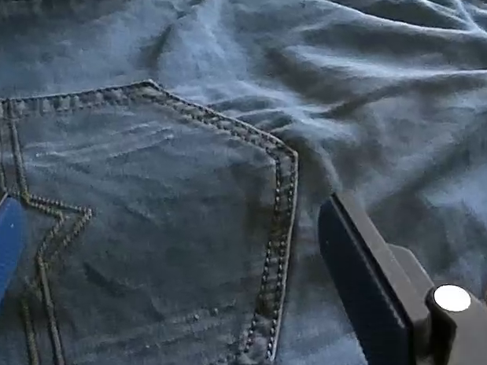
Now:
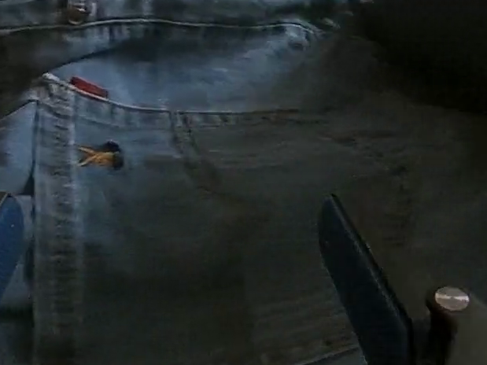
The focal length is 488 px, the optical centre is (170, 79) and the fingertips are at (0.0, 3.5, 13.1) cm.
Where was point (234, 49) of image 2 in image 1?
[83, 17]
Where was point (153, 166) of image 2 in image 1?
out of view
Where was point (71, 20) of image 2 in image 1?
out of view
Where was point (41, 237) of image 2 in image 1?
out of view
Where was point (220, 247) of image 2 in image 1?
[26, 268]
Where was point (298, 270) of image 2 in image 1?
[127, 295]
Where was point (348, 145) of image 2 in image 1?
[212, 123]
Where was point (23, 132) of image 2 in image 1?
out of view
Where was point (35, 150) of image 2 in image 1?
out of view
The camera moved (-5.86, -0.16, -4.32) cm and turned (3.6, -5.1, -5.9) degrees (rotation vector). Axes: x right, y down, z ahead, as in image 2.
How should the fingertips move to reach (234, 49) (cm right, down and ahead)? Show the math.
Same point in image 1: (83, 17)
Lens distortion: small
Corrected for the turn = (83, 17) rotated by (-3.6, 5.1, 5.9) degrees = (133, 42)
Parallax in x = 133 - 234 = -101 px
Pixels from centre = 133 - 170 = -37 px
Depth = (focal length * move right - pixels from centre * move ahead) / parallax = (488 * (-5.86) - (-37) * (-4.32)) / (-101) = (-2859.68 - 159.84) / (-101) = -3019.52 / (-101) = 29.9 cm
Right of the camera = (x - centre x) * depth / focal length = (234 - 170) * 29.9 / 488 = 3.9 cm
Down from the camera = (y - centre y) * depth / focal length = (49 - 79) * 29.9 / 488 = -1.8 cm
Offset = (right, down, depth) - fingertips = (3.9, -1.8, 29.9) - (0.0, 3.5, 13.1) = (3.9, -5.3, 16.8) cm
Between the fingers? no
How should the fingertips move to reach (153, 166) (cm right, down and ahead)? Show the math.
Same point in image 1: out of view, so can't triangulate
Depth ≈ 21.3 cm
Right of the camera = (x - centre x) * depth / focal length = (153 - 170) * 21.3 / 488 = -0.7 cm
Down from the camera = (y - centre y) * depth / focal length = (166 - 79) * 21.3 / 488 = 3.8 cm
Offset = (right, down, depth) - fingertips = (-0.7, 3.8, 21.3) - (0.0, 3.5, 13.1) = (-0.7, 0.3, 8.2) cm
Between the fingers? no
